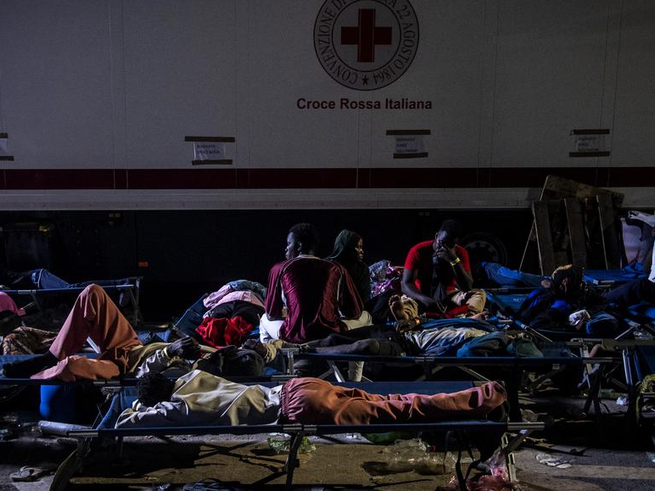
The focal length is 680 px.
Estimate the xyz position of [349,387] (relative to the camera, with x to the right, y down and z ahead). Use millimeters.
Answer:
(123, 804, 3859)

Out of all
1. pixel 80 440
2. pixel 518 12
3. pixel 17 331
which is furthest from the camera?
pixel 518 12

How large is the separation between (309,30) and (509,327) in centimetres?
350

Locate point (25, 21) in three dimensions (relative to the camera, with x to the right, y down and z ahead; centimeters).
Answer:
(-289, -215, 667)

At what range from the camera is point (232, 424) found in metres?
3.41

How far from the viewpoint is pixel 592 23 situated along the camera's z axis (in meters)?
6.67

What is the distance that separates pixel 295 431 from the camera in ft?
10.9

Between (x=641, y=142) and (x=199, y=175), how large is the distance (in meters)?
4.53

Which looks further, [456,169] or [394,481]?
[456,169]

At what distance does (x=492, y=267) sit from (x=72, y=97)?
175 inches

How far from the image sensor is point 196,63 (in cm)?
670

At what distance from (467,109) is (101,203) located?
379 cm

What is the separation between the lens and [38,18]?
6.67 meters

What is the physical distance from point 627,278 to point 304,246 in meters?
3.49

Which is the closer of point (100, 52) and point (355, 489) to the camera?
point (355, 489)

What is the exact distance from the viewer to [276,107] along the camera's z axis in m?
6.76

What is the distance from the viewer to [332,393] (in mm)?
3509

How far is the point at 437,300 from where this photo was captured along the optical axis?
18.2ft

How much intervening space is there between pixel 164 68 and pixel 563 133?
4.04 m

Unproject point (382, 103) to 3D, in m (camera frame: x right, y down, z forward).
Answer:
(0.54, -1.41, 6.73)

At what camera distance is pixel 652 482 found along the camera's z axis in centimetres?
364

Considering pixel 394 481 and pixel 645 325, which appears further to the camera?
pixel 645 325

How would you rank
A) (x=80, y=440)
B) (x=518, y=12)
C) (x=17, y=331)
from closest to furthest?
(x=80, y=440) → (x=17, y=331) → (x=518, y=12)
